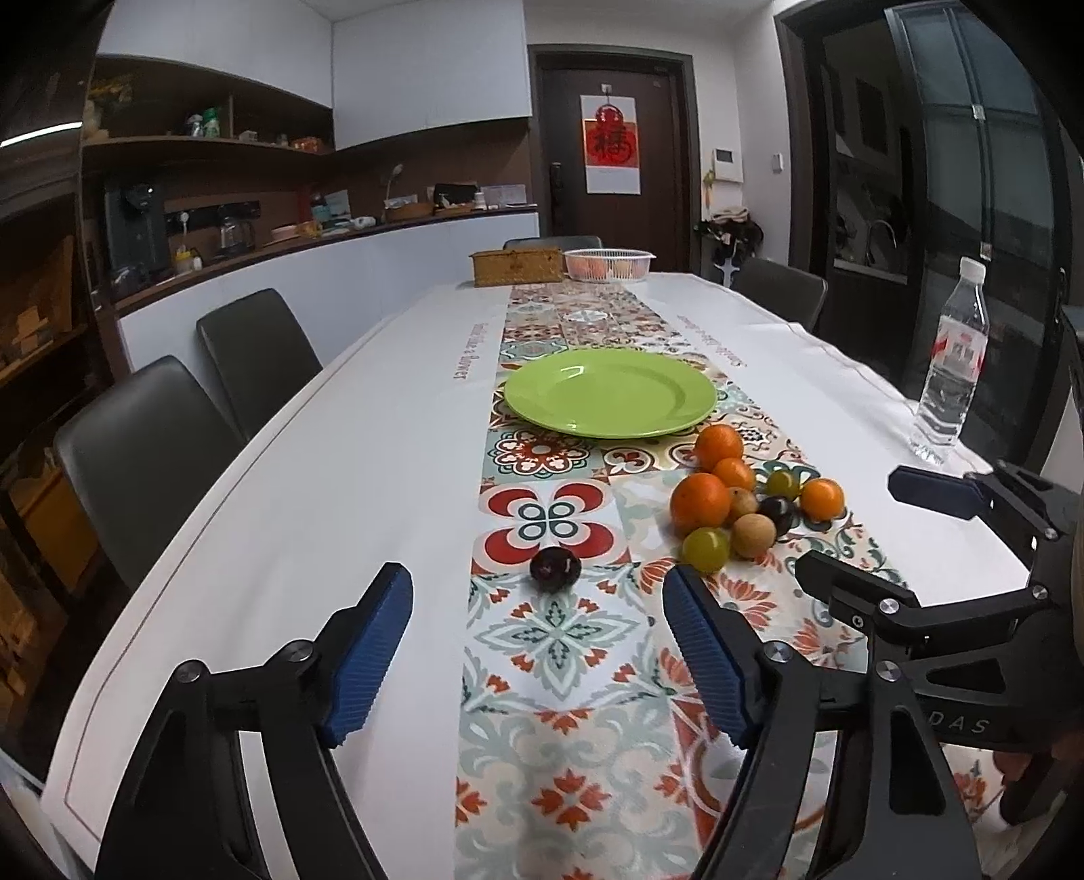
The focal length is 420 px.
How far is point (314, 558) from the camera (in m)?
0.26
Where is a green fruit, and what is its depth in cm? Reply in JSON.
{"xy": [705, 548], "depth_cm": 22.7}
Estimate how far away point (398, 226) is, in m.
1.80
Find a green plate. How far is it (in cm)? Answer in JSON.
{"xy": [585, 392], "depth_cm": 44.5}
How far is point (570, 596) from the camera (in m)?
0.23
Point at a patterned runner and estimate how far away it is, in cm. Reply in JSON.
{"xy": [596, 768], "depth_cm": 14.4}
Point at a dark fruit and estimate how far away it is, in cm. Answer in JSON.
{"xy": [555, 566], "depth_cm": 22.5}
